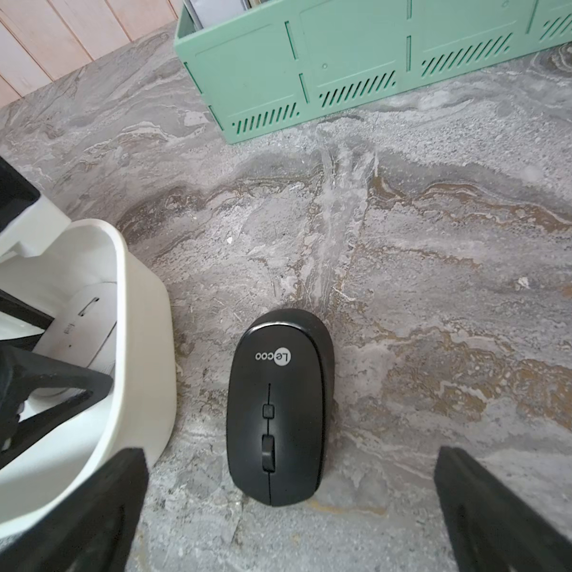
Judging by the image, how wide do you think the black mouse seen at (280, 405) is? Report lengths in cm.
~5.9 centimetres
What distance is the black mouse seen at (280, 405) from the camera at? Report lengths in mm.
~169 millimetres
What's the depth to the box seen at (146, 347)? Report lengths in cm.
~18.7 centimetres
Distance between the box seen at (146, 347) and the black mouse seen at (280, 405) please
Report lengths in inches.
~3.3 inches
